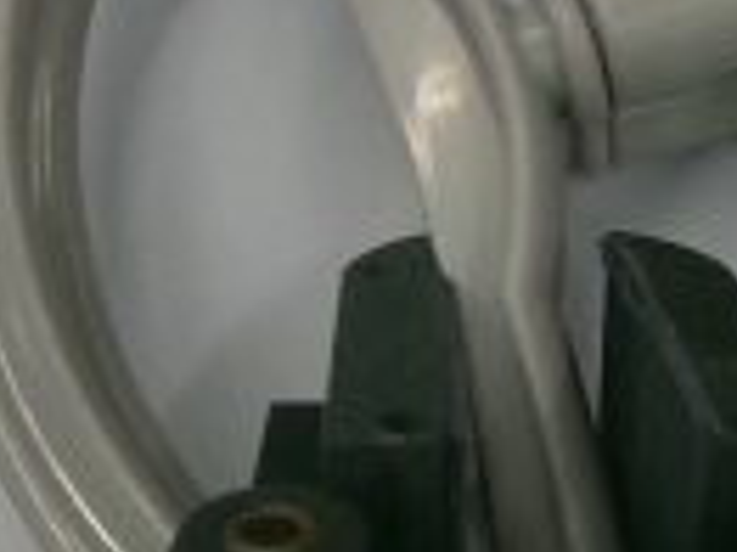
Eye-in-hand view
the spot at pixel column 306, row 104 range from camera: 0.124 metres
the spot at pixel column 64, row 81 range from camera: 0.103 metres
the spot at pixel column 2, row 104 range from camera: 0.098 metres
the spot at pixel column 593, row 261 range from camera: 0.102 metres
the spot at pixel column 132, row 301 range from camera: 0.121 metres
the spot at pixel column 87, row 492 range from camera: 0.091 metres
